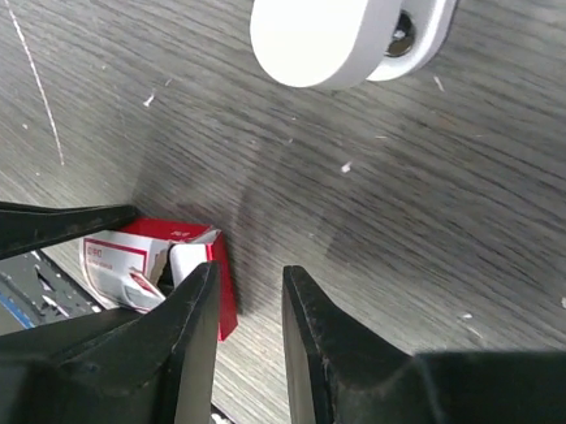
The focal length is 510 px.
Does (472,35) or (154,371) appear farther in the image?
(472,35)

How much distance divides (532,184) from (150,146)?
12.6cm

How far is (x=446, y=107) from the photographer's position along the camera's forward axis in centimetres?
11.9

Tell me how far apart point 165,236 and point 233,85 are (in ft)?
0.19

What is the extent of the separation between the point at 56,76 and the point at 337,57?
15.9cm

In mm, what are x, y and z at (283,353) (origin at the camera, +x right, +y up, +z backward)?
(0, -49, -179)

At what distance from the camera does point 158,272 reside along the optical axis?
17.7 centimetres

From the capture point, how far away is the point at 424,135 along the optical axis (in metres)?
0.12

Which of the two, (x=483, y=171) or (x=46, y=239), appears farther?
(x=46, y=239)

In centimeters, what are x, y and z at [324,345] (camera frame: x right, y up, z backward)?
(0.7, -2.2, -8.5)

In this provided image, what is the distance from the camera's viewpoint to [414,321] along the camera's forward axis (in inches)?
5.62

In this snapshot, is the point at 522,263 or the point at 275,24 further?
the point at 522,263

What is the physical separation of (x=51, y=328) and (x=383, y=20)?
0.515 ft

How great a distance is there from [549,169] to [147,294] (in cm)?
13.1

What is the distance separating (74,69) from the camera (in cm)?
19.7

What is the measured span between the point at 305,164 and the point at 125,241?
7.8 cm

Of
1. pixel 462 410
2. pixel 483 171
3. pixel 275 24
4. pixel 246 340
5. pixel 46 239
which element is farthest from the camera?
pixel 246 340

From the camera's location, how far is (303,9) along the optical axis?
8.8cm

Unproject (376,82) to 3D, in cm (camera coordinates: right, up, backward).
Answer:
(2.3, 3.2, -12.7)

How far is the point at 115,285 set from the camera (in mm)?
191

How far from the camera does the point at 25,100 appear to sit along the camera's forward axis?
0.742ft

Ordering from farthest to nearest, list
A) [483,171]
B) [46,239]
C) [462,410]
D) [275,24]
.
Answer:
[46,239] > [483,171] > [275,24] > [462,410]

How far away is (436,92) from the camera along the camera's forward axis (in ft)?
0.39
